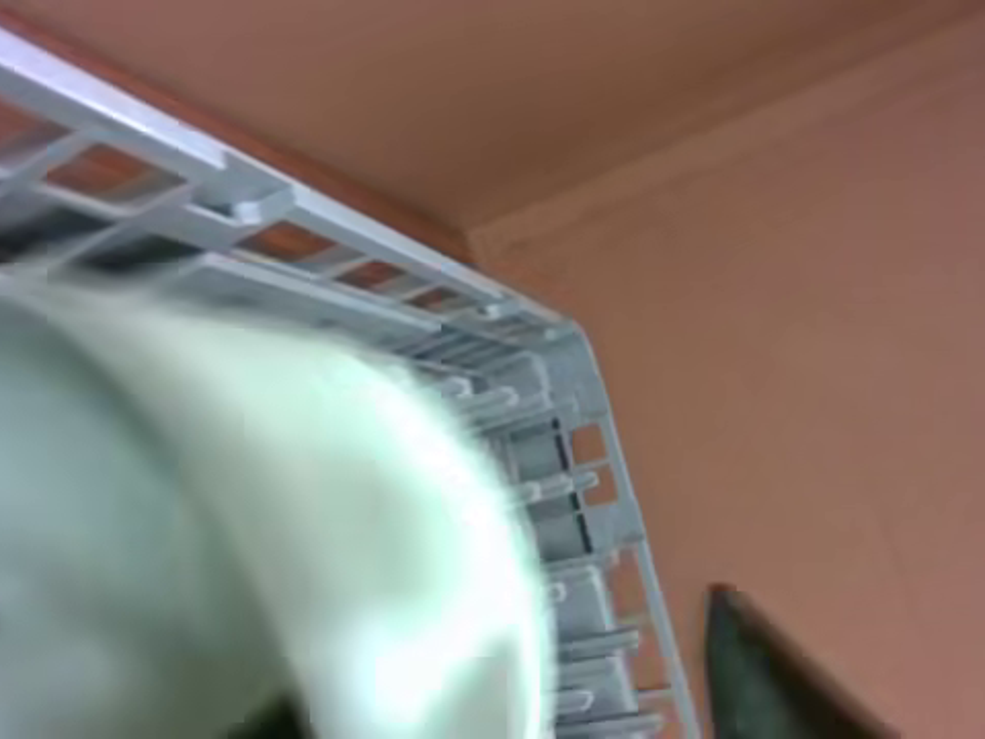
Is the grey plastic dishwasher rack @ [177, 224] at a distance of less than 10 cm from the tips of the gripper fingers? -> no
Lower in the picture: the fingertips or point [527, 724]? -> point [527, 724]
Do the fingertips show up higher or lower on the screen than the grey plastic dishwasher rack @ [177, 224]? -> lower
